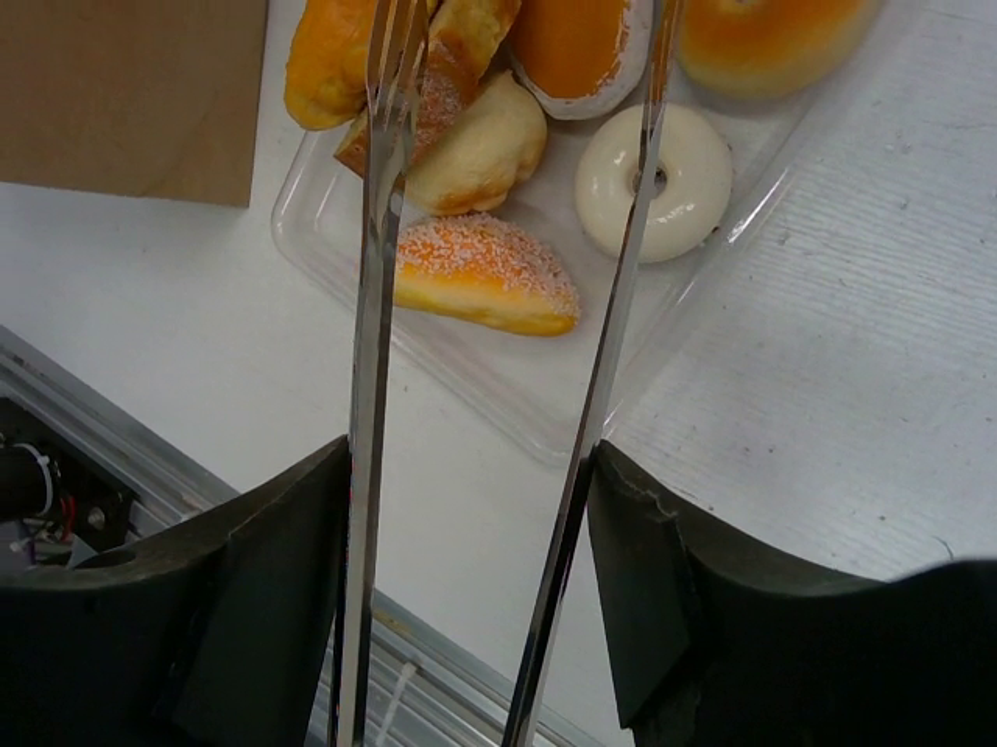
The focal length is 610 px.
Ranking the objects by how close they appear to the image's bottom edge, closest first, does the sugared orange wedge rank above the pale roll?
=> Yes
In OpenGL-style texture coordinates with v = 0 at the bottom of the image, which has the greater v, the pale roll or the sugared orange wedge?
=> The pale roll
